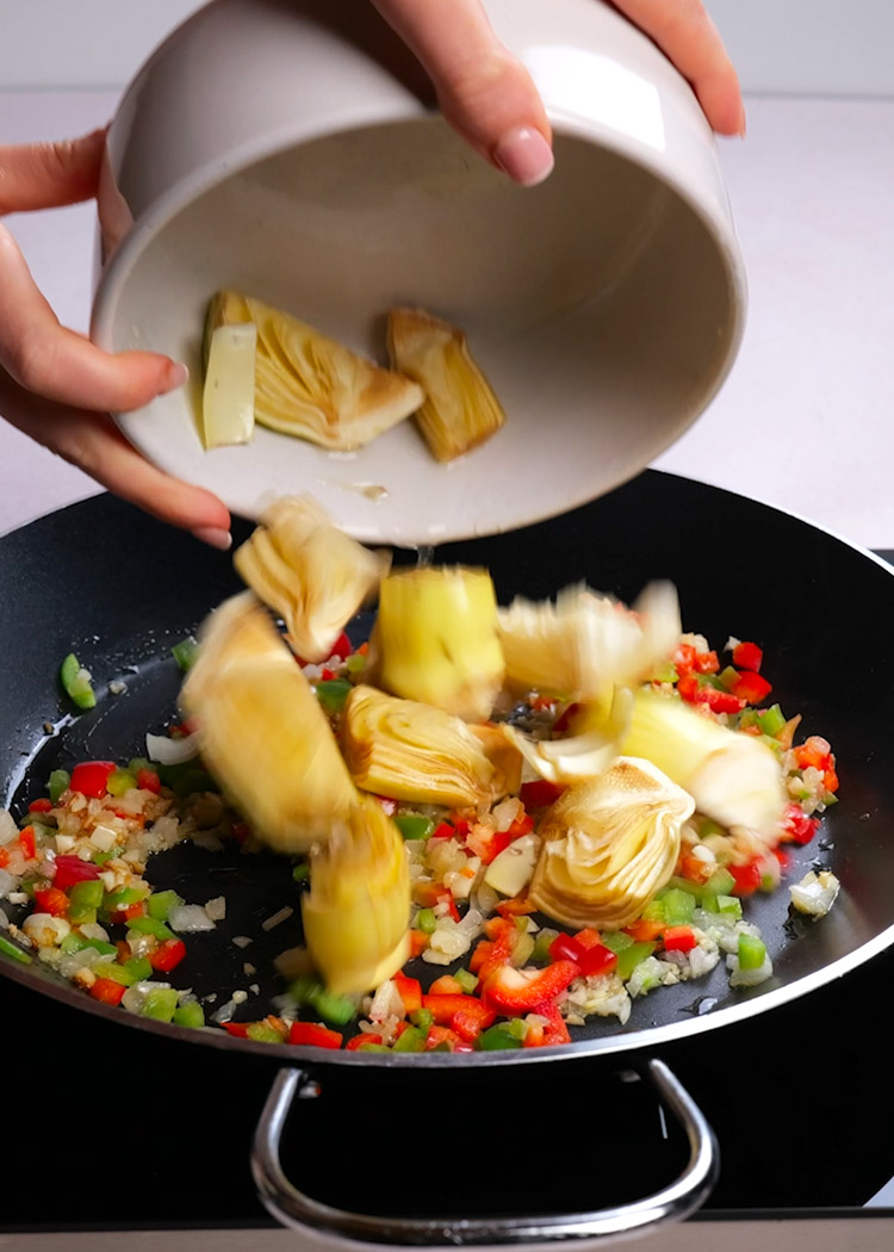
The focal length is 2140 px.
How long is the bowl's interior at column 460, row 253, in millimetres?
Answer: Approximately 135 mm
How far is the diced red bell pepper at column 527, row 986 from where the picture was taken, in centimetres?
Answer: Approximately 42.8 cm
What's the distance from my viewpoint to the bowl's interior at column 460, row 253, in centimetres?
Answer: Approximately 45.9 cm
